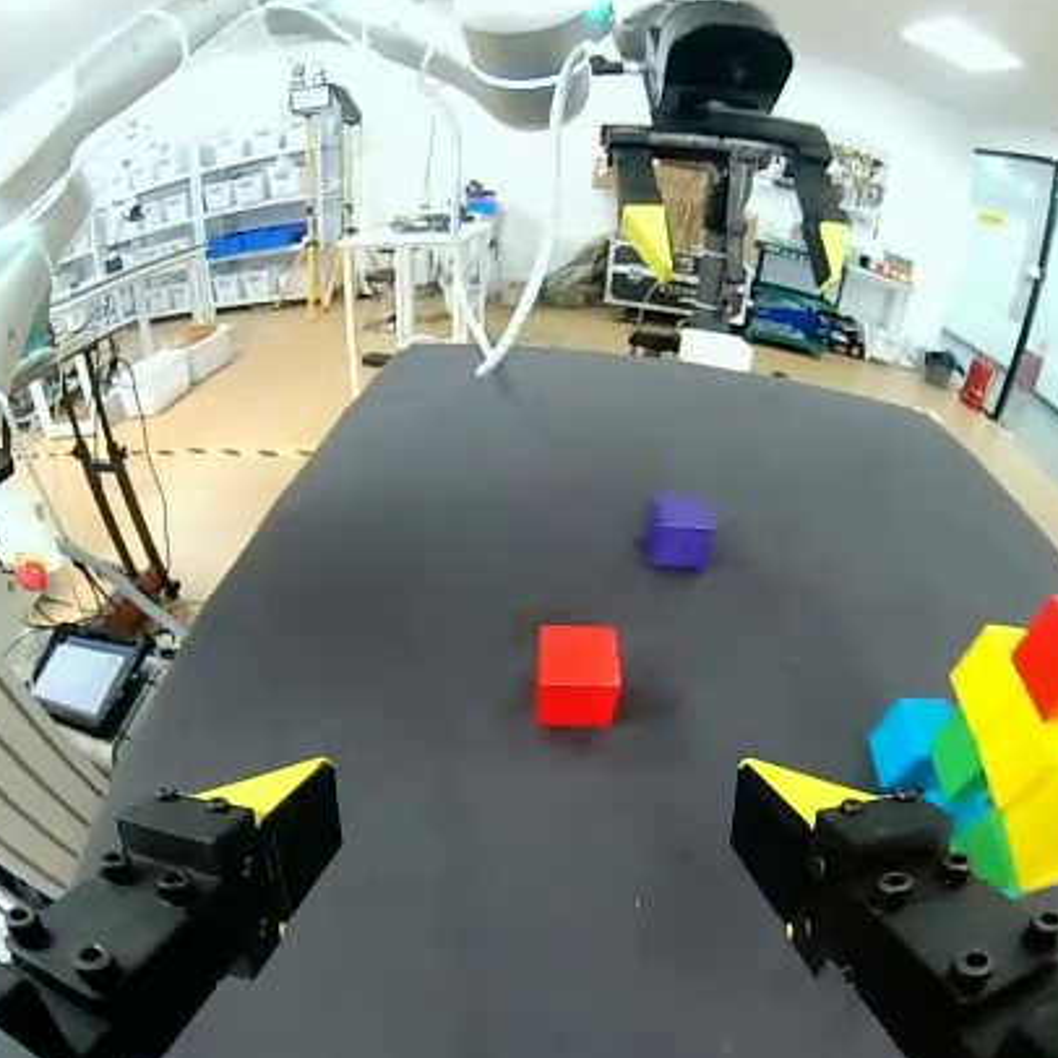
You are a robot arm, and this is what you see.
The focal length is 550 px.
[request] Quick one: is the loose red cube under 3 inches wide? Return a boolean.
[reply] true
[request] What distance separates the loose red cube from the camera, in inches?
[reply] about 8.1 inches
